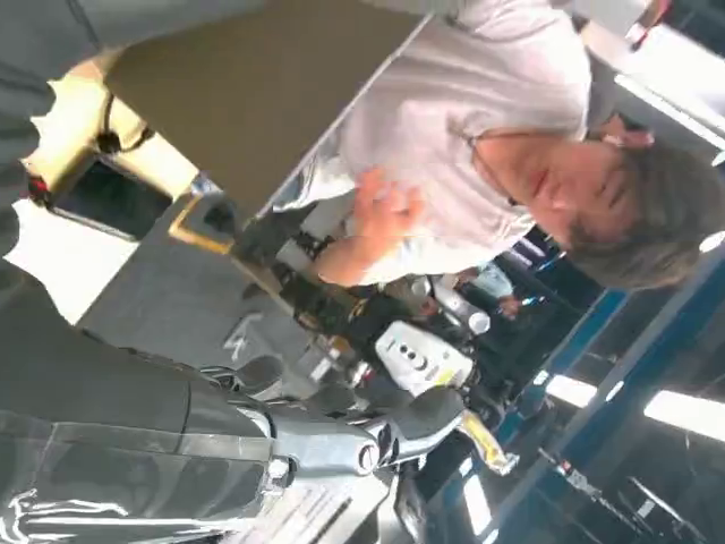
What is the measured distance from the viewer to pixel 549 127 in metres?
0.699

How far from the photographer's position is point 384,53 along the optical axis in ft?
1.059

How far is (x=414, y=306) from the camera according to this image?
2.316 metres

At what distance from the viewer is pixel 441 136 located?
732mm

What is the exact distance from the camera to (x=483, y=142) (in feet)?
2.362

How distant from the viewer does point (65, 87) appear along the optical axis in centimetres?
41.7

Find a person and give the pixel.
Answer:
(477,149)

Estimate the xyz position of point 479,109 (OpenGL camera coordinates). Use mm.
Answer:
(166, 232, -705)

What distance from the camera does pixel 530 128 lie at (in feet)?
2.312

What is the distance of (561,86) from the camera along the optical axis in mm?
668
